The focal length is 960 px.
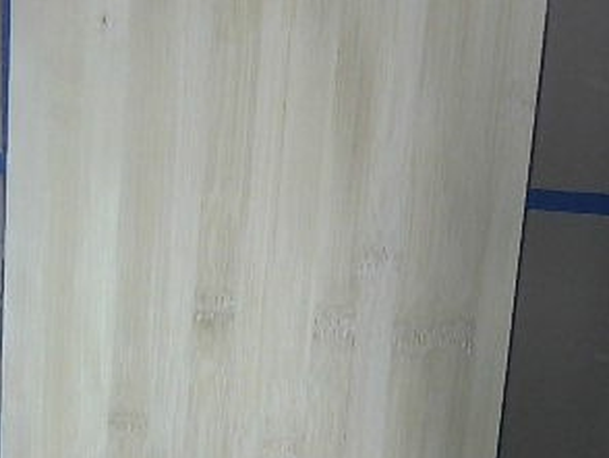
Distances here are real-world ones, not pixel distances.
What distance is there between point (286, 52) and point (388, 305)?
0.127 m

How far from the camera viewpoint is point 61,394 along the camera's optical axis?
1.541 feet

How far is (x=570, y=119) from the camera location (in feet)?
1.480

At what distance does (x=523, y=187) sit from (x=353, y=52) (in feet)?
0.329

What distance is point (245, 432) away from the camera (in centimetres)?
46.6

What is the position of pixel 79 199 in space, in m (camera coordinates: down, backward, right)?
(-0.013, -0.460, -0.106)

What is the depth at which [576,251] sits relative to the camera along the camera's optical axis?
1.498 feet

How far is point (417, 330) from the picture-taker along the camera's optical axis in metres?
0.456

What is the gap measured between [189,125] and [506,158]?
14.8 cm

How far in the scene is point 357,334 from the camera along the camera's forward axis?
0.458 m

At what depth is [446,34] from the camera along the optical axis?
44.4 centimetres

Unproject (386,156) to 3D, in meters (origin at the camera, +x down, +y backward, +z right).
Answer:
(-0.034, -0.450, 0.038)

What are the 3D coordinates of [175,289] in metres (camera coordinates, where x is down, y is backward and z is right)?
(0.029, -0.461, -0.062)

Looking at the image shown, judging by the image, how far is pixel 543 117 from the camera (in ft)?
1.483

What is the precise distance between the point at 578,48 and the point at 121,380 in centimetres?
26.8

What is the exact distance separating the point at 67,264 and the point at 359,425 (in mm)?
161

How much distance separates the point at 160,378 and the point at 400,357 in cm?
11.7

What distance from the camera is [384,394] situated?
46.0 cm
